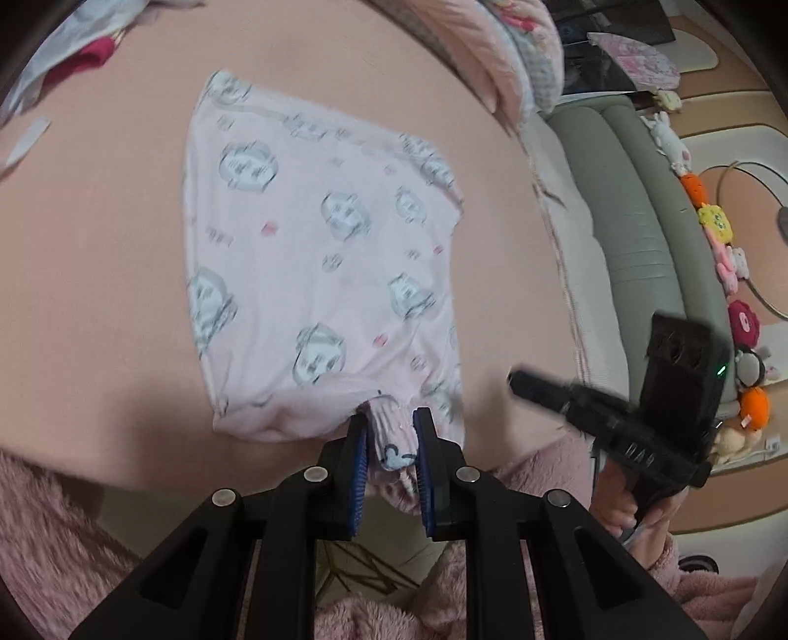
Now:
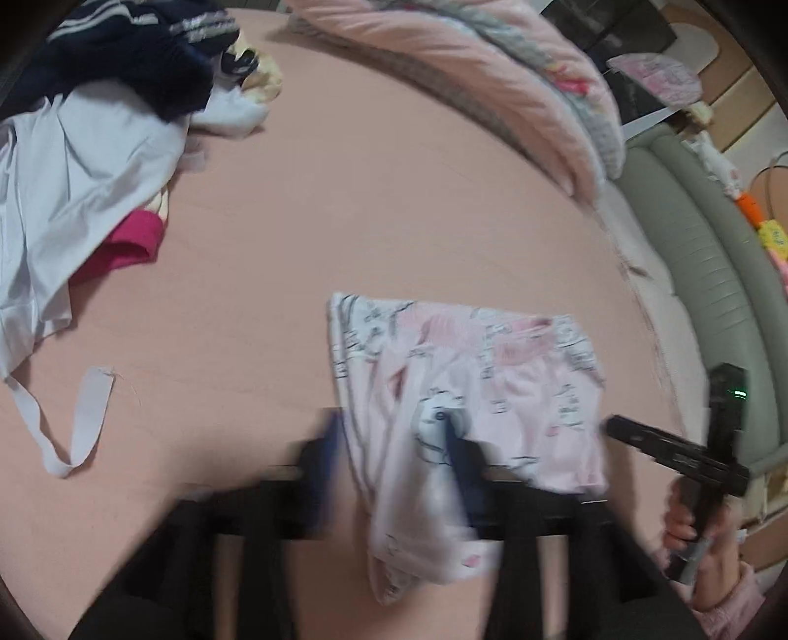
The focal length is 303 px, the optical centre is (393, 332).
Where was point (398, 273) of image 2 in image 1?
[291, 84]
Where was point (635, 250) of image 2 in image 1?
[555, 181]
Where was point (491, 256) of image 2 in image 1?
[372, 98]
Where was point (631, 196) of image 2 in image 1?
[571, 144]
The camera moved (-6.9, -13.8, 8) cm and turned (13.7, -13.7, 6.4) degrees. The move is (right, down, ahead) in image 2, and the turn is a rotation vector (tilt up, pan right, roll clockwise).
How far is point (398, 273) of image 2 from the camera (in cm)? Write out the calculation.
Same point in image 1: (291, 84)
Lens distortion: too large to triangulate
Depth by eye ≈ 20.5 cm
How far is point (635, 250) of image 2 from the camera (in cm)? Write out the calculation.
Same point in image 1: (555, 181)
Lens distortion: too large to triangulate
Depth by eye ≈ 65.9 cm
